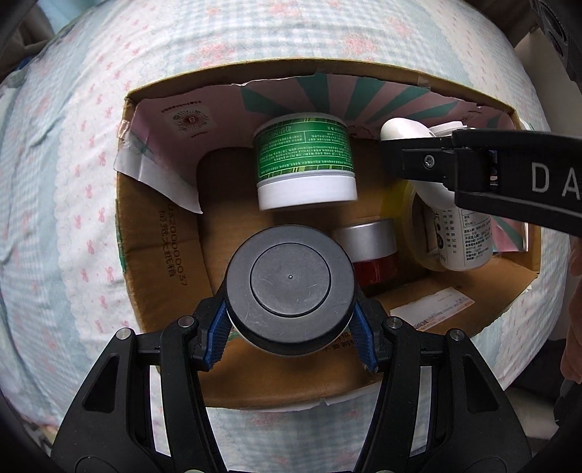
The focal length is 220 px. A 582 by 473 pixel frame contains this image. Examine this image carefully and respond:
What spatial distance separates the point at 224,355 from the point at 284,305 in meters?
0.10

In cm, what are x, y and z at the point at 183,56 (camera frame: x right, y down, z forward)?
(-12.2, -18.6, 17.8)

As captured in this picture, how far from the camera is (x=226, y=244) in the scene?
0.18 meters

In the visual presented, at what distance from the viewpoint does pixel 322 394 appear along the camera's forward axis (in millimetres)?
88

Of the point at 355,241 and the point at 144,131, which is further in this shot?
the point at 355,241

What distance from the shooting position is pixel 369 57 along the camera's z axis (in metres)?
0.20

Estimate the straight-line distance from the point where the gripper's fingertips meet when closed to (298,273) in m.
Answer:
0.06

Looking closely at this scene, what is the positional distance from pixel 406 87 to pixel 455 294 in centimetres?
15.8

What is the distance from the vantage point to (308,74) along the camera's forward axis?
0.10m

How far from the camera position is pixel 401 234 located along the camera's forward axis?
16.2 cm

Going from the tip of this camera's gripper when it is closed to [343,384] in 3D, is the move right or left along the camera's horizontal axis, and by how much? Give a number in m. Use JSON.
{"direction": "right", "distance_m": 0.027}

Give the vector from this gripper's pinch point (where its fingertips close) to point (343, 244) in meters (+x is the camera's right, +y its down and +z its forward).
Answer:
(0.036, -0.020, 0.021)

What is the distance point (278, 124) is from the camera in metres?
0.13

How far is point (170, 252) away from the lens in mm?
122

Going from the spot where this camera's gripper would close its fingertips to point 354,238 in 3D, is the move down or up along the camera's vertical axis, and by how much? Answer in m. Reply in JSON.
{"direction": "up", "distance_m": 0.024}

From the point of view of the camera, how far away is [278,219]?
18.1 cm

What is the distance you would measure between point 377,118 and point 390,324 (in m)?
0.14

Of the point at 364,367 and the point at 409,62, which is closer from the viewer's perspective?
the point at 364,367

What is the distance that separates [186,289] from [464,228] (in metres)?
0.19

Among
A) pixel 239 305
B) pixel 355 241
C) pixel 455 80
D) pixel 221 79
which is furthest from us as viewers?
pixel 455 80

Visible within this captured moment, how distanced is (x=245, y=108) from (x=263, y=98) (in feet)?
0.04

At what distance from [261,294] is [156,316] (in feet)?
0.23

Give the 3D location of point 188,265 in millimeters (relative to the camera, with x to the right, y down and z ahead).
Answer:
(-71, 29, 141)

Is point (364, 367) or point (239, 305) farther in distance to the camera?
point (364, 367)

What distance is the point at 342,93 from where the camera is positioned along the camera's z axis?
0.388ft

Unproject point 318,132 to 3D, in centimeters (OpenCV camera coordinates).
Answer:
(1.5, -5.2, 12.3)

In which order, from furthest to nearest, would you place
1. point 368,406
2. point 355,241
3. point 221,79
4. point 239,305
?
point 368,406, point 355,241, point 221,79, point 239,305
